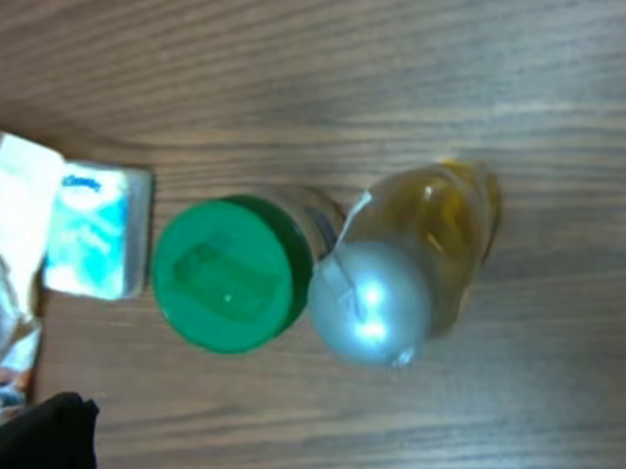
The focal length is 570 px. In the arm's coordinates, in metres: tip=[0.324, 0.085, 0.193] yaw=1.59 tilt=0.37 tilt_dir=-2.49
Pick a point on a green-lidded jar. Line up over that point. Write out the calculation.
Green-lidded jar: at (243, 244)
Where the gripper would land: (420, 341)
Error right in the picture: about -0.086 m
Error up in the picture: about 0.005 m
Picture right, in the arm's axes = (cos(yaw), sin(yaw)) = (cos(1.59), sin(1.59)) = (-0.019, 1.000)
Picture up, in the arm's axes = (-sin(yaw), cos(yaw)) = (-1.000, -0.019)
Move = error right * picture right + error up * picture up = -0.086 * (-0.019, 1.000) + 0.005 * (-1.000, -0.019) = (-0.003, -0.086) m
New position = tip + move = (0.324, 0.085) + (-0.003, -0.086) = (0.321, -0.001) m
Distance to move = sqrt((-0.003)^2 + (-0.086)^2) = 0.086 m
Lined up before moving (within 0.02 m)? 0.086 >= 0.02, so no
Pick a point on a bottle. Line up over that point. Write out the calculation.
Bottle: at (391, 281)
Where the gripper would land: (420, 341)
Error right in the picture: about -0.007 m
Error up in the picture: about 0.015 m
Picture right, in the arm's axes = (cos(yaw), sin(yaw)) = (cos(1.59), sin(1.59)) = (-0.019, 1.000)
Picture up, in the arm's axes = (-sin(yaw), cos(yaw)) = (-1.000, -0.019)
Move = error right * picture right + error up * picture up = -0.007 * (-0.019, 1.000) + 0.015 * (-1.000, -0.019) = (-0.015, -0.007) m
New position = tip + move = (0.324, 0.085) + (-0.015, -0.007) = (0.309, 0.078) m
Distance to move = sqrt((-0.015)^2 + (-0.007)^2) = 0.017 m
Lined up before moving (within 0.02 m)? 0.017 < 0.02, so yes
